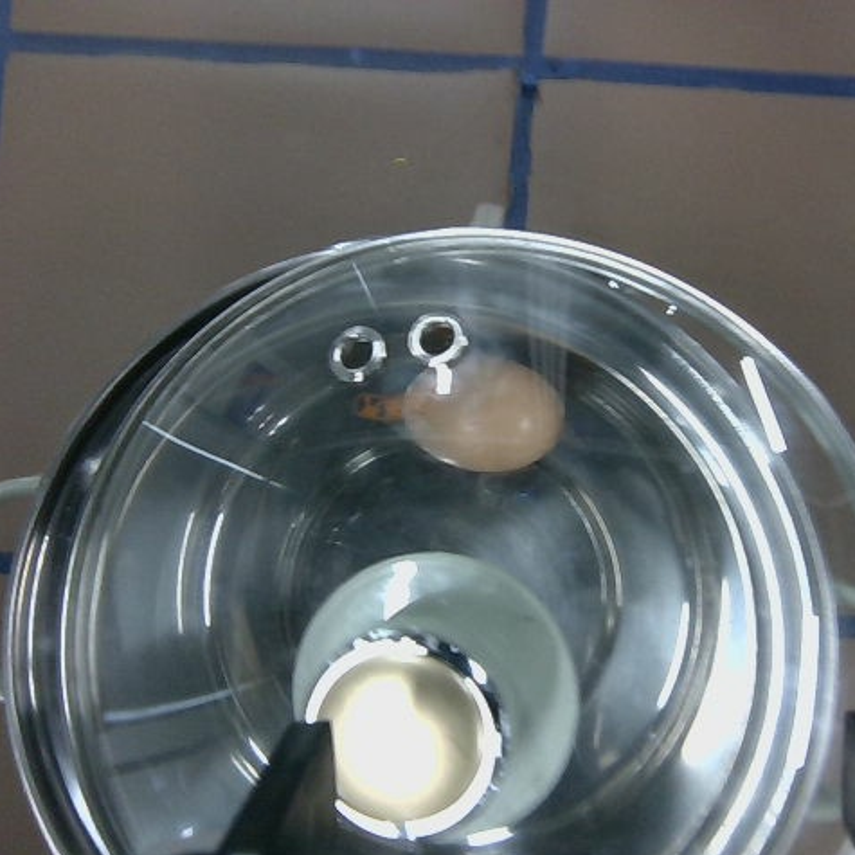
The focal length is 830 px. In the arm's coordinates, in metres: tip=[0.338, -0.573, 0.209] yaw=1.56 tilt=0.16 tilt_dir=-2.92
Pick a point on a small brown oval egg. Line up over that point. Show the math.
Small brown oval egg: pixel (486, 414)
Spot straight below the gripper: (578, 689)
Gap right in the image: about -0.029 m
Gap up in the image: about 0.074 m
Image right, in the arm's axes = (cos(yaw), sin(yaw)) = (cos(1.56), sin(1.56)) = (0.011, 1.000)
Image up, in the arm's axes = (-sin(yaw), cos(yaw)) = (-1.000, 0.011)
Move = gap right * image right + gap up * image up = -0.029 * (0.011, 1.000) + 0.074 * (-1.000, 0.011) = (-0.074, -0.028) m
Target = tip + move = (0.338, -0.573) + (-0.074, -0.028) = (0.264, -0.601) m
Distance to move = sqrt((-0.074)^2 + (-0.028)^2) = 0.079 m
Lined up before the move (within 0.02 m)? 0.079 >= 0.02, so no
